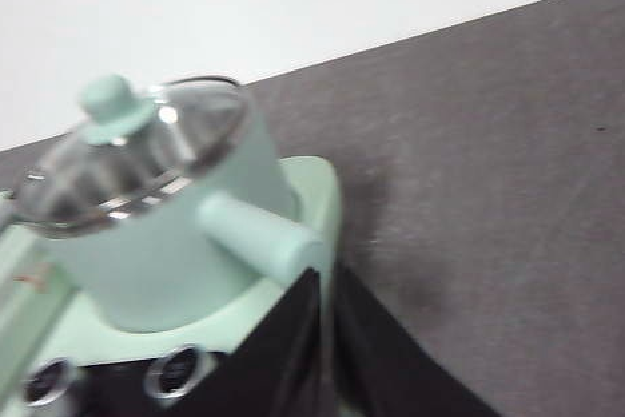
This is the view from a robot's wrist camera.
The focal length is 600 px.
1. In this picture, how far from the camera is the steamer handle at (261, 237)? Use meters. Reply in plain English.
The distance between the lens and the steamer handle at (261, 237) is 0.295 m.
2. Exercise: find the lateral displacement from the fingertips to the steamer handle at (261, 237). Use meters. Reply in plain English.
The left/right displacement of the steamer handle at (261, 237) relative to the tool tip is 0.031 m left.
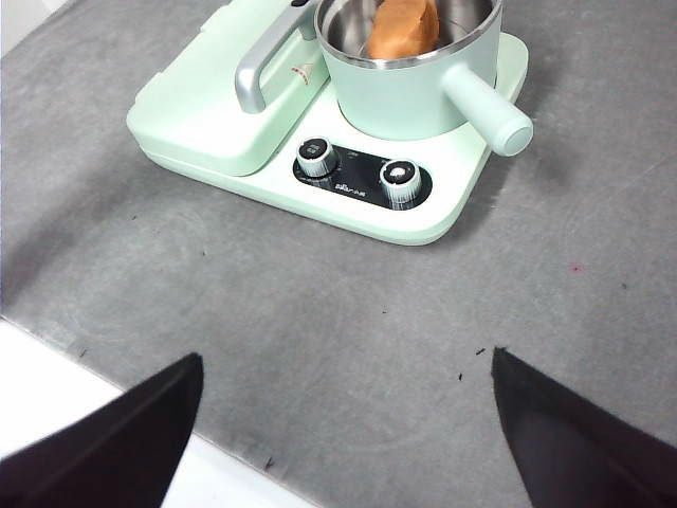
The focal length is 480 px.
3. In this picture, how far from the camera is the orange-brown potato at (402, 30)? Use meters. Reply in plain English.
The distance between the lens and the orange-brown potato at (402, 30) is 0.394 m.
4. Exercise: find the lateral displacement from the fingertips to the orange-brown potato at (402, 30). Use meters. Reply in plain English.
The left/right displacement of the orange-brown potato at (402, 30) relative to the tool tip is 0.045 m right.
